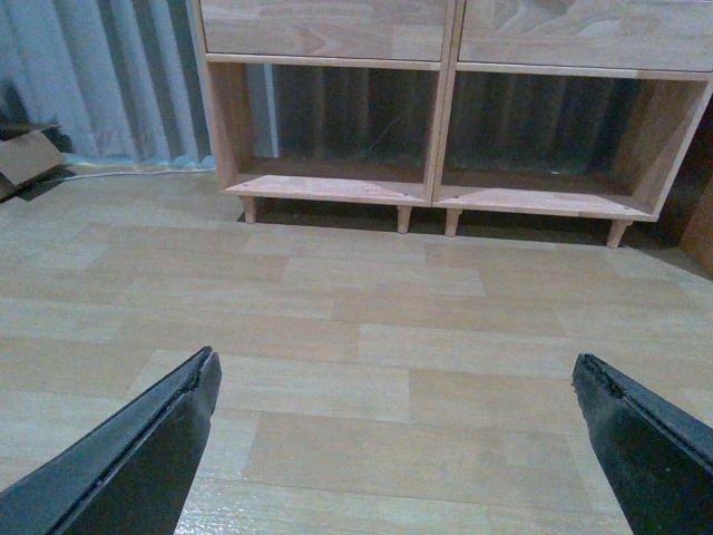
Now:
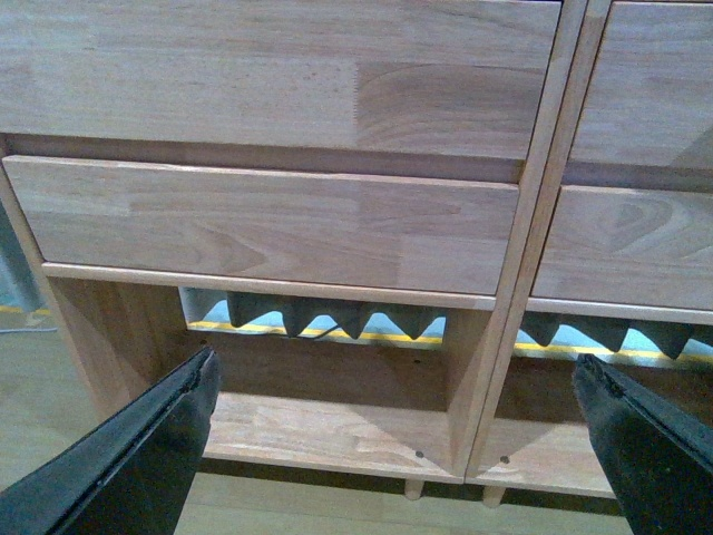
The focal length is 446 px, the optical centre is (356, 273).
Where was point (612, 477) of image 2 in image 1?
on the gripper
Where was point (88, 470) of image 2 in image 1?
on the gripper
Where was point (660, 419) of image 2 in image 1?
on the gripper
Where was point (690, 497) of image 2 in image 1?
on the gripper
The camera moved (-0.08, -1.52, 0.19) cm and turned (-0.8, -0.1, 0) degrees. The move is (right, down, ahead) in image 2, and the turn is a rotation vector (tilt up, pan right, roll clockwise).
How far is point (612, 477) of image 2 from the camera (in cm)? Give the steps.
In image 1: it moves with the camera, so can't triangulate
Depth ≈ 8.8 cm
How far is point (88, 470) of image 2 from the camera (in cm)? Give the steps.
In image 1: it moves with the camera, so can't triangulate
Depth ≈ 6.3 cm
